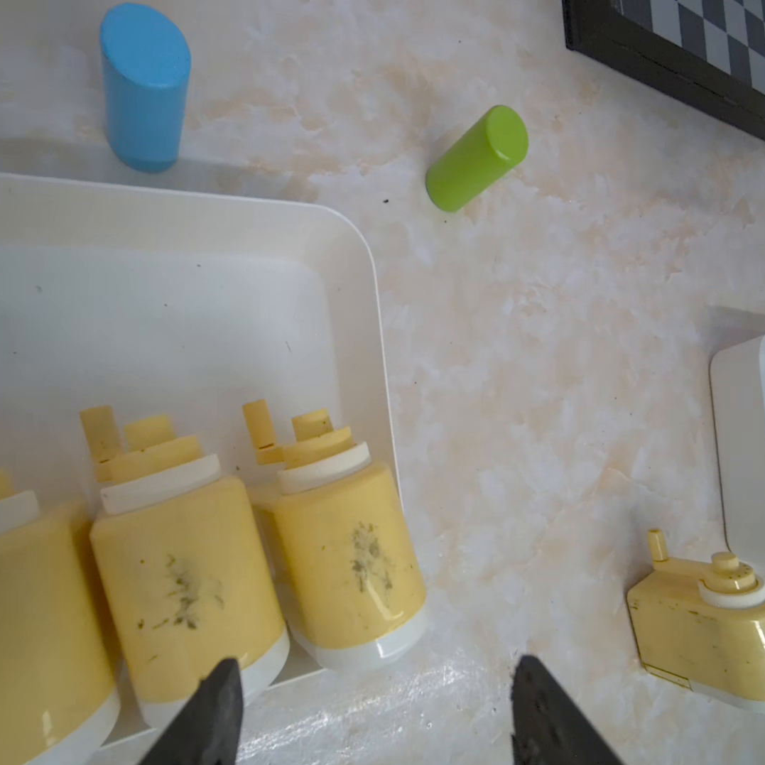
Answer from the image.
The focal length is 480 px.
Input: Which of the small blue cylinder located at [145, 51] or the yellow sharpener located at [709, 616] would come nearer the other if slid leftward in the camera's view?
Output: The yellow sharpener.
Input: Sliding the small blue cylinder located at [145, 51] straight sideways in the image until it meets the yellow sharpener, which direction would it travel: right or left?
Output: Right.
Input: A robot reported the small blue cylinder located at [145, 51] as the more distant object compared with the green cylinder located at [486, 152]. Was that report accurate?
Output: No.
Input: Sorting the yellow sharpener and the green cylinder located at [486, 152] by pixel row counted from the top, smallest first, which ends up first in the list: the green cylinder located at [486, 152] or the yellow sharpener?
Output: The green cylinder.
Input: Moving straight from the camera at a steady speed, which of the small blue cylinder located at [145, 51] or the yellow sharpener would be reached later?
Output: The yellow sharpener.
